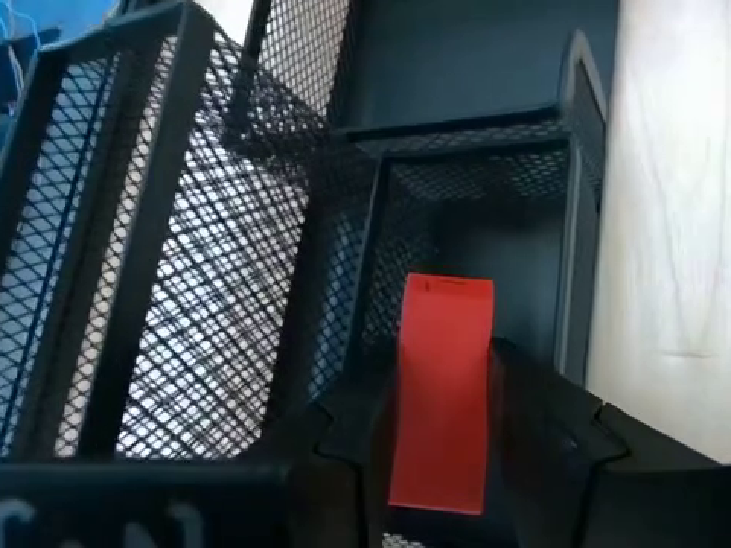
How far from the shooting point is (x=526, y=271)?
0.136 metres

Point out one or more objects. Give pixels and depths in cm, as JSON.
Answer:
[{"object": "red block", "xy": [439, 387], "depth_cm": 9.9}]

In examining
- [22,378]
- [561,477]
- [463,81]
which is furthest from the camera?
[22,378]

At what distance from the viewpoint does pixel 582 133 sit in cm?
11.3

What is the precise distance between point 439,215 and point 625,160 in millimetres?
56

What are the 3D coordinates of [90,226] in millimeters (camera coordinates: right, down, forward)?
(-143, -25, 266)

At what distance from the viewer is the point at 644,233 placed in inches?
5.03

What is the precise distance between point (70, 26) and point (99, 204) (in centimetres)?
269.2

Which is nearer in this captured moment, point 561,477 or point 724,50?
point 561,477

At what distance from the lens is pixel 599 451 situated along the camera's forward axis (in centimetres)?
5.9

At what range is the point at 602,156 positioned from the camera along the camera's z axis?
0.136 m

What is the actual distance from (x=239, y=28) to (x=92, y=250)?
5.42 inches

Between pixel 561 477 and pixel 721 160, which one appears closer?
pixel 561 477

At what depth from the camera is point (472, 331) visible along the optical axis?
0.335 ft

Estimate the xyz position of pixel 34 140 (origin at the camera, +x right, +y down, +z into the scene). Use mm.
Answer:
(-72, -29, 112)

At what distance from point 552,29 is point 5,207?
156 mm

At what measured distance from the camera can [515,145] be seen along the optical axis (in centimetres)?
11.8

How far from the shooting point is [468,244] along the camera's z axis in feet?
0.485
